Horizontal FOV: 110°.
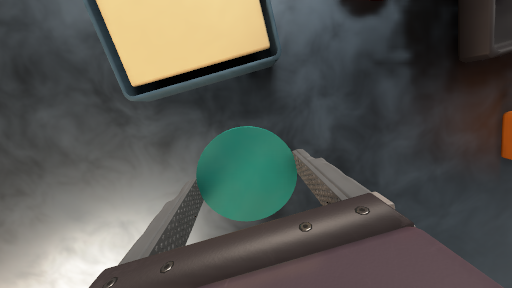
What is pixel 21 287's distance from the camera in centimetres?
28.6

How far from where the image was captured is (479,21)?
218mm

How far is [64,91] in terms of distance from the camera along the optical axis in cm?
22.8

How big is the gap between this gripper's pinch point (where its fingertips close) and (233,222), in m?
0.140

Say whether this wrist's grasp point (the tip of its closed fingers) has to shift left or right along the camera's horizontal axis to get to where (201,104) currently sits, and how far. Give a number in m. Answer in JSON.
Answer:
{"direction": "left", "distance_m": 0.065}

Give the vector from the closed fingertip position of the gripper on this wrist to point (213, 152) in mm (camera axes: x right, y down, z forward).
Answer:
(-32, -24, -12)

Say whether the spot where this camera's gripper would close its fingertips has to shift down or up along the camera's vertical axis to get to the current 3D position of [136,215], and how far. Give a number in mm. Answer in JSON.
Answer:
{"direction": "down", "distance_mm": 76}

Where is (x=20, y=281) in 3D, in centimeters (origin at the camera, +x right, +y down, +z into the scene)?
(-37.0, 21.6, 28.3)

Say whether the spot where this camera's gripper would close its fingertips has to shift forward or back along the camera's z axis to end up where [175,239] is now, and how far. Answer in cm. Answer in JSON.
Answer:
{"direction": "back", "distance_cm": 6.9}

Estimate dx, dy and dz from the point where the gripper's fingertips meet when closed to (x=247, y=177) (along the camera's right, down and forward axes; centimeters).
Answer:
(0.0, 0.2, -0.4)

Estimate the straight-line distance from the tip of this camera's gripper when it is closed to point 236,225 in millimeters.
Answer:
144

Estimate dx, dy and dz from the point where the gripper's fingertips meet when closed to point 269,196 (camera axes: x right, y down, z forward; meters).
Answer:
(0.022, 0.022, 0.003)

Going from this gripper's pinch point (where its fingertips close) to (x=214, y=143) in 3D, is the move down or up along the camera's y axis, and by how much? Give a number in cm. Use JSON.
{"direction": "up", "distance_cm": 3.2}

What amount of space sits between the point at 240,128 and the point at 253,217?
0.312ft

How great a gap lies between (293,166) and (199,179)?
0.093 metres

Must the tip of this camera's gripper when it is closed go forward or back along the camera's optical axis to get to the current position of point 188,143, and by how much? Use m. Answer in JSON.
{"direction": "forward", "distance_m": 0.070}

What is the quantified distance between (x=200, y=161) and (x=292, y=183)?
3.70 inches

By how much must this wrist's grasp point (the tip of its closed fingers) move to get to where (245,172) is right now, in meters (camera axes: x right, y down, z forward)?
(-0.002, -0.004, -0.005)

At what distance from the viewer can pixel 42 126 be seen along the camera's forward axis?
235 mm

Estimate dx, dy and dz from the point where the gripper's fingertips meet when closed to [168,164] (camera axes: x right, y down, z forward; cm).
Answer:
(-11.6, -0.2, 7.4)
